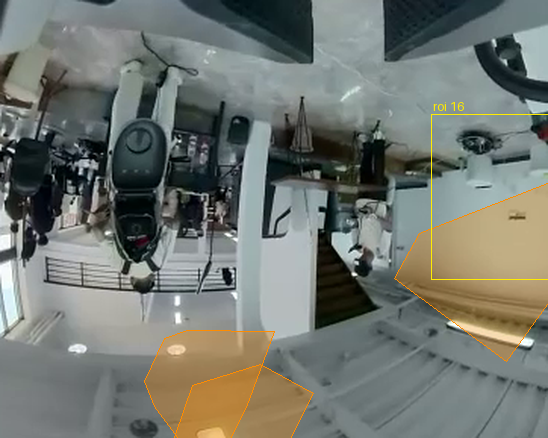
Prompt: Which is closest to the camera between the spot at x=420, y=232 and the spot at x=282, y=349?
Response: spot at x=282, y=349

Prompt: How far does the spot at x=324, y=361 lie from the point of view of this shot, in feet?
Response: 9.6

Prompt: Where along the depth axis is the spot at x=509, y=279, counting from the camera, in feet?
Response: 8.6

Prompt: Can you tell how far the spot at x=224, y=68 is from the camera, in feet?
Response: 5.1

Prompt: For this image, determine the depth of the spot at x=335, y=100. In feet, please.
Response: 6.0

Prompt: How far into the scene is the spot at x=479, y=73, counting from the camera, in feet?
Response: 3.1

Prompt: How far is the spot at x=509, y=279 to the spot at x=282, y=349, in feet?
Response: 12.6

